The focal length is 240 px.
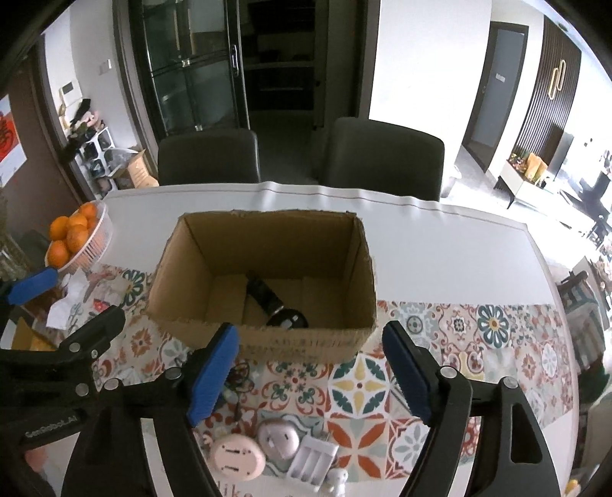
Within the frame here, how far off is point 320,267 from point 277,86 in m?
3.04

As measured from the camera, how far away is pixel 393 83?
898mm

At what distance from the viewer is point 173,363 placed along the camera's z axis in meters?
0.31

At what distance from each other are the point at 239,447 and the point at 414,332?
30.7 cm

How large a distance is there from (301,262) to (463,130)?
139.2 cm

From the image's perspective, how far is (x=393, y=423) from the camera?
0.853ft

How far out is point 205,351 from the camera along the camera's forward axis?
0.09 metres

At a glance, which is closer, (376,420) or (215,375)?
(215,375)

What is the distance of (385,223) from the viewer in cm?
48.8

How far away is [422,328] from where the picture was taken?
13.62 inches

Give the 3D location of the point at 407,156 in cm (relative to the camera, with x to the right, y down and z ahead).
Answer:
(29.9, -32.3, 62.0)

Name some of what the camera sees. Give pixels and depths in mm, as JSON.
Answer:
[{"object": "patterned table mat", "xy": [478, 344], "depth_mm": 320}, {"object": "matt brown cardboard box", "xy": [264, 340], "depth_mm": 218}, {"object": "pale pink plastic disc", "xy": [236, 457], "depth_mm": 206}]

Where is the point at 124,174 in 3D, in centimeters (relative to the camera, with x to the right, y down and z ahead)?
(-137.6, -66.3, 125.7)

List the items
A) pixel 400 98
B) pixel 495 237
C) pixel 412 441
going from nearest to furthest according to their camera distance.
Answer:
pixel 412 441 < pixel 495 237 < pixel 400 98

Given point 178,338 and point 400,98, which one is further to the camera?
point 400,98

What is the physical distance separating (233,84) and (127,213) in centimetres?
105.3

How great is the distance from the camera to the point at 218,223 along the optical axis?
0.29 meters

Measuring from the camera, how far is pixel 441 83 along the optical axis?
32.63 inches
